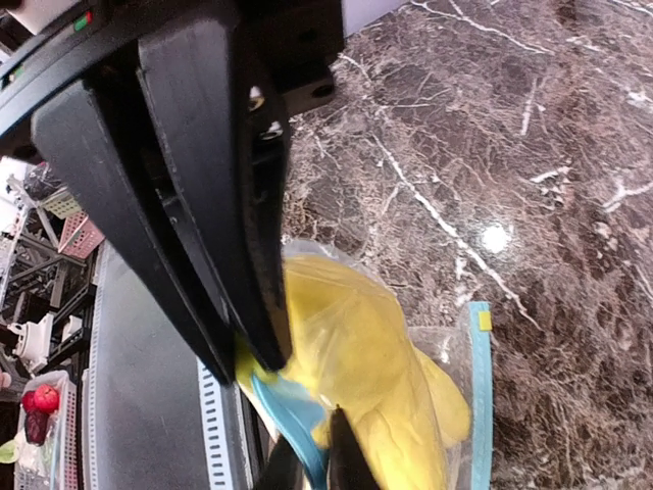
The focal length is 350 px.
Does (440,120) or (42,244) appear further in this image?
(42,244)

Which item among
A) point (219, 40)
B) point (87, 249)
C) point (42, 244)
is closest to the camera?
point (219, 40)

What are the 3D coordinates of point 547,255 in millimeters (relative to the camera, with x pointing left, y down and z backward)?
(-186, 8, -241)

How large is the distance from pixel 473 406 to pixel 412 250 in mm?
153

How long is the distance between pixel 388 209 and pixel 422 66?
0.705ft

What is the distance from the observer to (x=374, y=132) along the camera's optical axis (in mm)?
401

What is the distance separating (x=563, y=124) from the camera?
0.267 metres

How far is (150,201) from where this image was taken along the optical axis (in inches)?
2.62

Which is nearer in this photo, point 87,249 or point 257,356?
point 257,356

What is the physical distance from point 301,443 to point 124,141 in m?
0.077

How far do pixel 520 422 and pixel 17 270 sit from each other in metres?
3.684

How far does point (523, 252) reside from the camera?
0.832ft

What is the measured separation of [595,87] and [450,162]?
18.8 centimetres

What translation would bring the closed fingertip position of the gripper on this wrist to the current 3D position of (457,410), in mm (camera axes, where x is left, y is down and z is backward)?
(-94, 59, -111)

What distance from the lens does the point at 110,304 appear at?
0.618 meters

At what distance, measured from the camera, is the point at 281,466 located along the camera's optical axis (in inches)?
2.51

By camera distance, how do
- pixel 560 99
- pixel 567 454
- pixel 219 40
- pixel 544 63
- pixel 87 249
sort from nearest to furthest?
pixel 219 40 < pixel 567 454 < pixel 560 99 < pixel 544 63 < pixel 87 249

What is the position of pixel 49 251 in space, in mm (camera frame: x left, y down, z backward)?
(2666, 58, -2785)

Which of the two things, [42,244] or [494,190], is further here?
[42,244]

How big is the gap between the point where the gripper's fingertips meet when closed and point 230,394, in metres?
0.308

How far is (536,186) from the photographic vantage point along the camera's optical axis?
0.266m

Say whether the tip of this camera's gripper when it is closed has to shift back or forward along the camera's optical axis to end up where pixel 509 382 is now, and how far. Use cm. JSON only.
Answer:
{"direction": "forward", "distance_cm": 12.8}

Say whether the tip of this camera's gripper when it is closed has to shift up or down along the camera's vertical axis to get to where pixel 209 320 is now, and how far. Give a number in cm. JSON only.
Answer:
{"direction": "up", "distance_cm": 3.5}

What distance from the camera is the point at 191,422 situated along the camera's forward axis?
37.8cm

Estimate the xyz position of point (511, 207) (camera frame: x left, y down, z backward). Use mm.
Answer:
(-171, -33, -274)

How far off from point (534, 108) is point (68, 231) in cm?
104.5

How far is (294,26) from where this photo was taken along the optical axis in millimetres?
77
